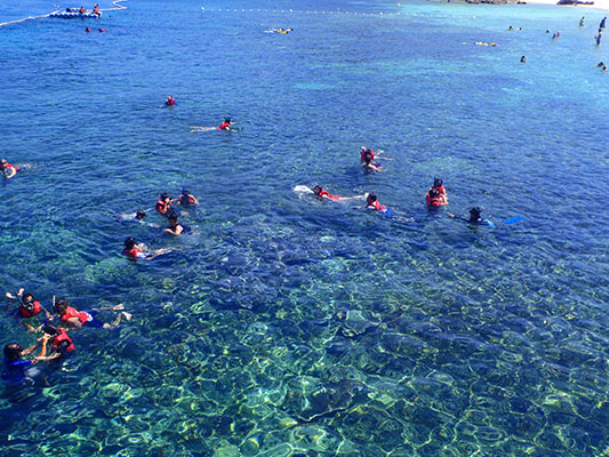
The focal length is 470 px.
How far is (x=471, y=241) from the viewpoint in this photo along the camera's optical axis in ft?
81.8

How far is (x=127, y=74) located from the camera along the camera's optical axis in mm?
58299

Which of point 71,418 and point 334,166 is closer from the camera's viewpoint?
point 71,418

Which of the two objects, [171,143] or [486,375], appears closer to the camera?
[486,375]

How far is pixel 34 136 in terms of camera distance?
122ft

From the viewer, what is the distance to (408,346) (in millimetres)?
17711

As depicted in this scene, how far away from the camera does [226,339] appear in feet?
58.2

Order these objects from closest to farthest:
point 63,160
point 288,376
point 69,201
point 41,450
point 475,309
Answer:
point 41,450 < point 288,376 < point 475,309 < point 69,201 < point 63,160

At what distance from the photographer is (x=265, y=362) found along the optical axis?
55.3 feet

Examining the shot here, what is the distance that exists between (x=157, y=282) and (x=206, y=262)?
8.40ft

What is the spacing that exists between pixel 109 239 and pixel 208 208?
582 centimetres

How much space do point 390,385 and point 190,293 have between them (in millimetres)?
9176

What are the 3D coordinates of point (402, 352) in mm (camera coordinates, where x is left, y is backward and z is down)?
(-3620, -17457, 4574)

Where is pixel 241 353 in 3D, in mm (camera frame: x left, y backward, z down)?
(2295, -17158, 4558)

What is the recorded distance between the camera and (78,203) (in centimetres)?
2738

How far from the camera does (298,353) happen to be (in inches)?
680

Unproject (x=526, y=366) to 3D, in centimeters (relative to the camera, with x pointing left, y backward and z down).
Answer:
(-792, -1697, 492)

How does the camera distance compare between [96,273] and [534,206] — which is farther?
[534,206]

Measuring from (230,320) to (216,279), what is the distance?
2.95 metres

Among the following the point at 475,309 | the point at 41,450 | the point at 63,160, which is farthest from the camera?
the point at 63,160

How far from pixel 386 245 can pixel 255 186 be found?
10.2m

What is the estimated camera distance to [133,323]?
60.1 feet

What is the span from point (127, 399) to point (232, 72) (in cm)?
5344
